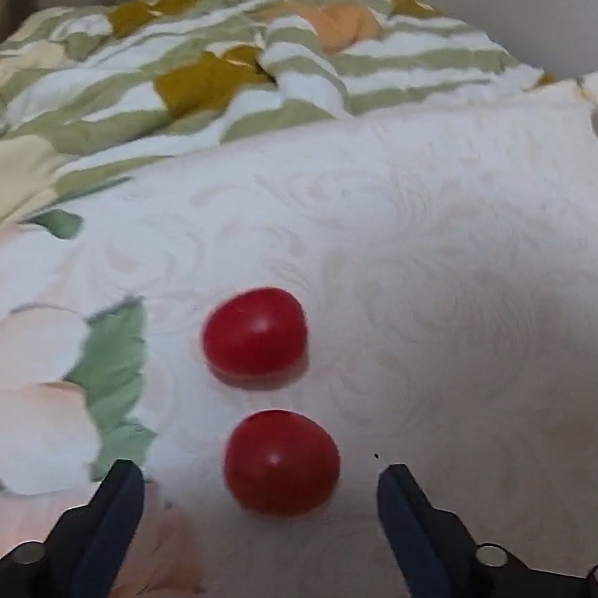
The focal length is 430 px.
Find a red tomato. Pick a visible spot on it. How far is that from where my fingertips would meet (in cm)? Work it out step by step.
Where the fingertips would meet: at (262, 471), depth: about 13.1 cm
Red tomato: at (283, 462), depth: about 11.3 cm
Forward = object depth - fingertip depth = 11.3 - 13.1 = -1.8 cm
Right of the fingertips: about 0.6 cm
Down from the fingertips: about -0.7 cm
Distance = sqrt(forward^2 + right^2 + down^2) = sqrt((-1.8)^2 + 0.6^2 + (-0.7)^2) = 2.0 cm
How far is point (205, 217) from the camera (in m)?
0.184
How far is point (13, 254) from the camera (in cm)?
17.8
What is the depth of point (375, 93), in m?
0.565
